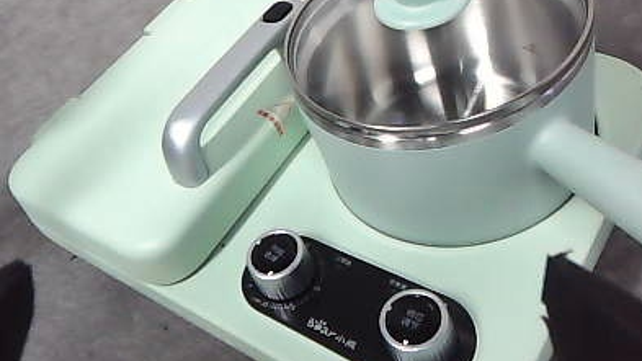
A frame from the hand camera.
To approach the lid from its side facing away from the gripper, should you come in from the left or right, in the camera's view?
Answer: right
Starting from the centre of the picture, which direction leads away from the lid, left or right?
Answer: left
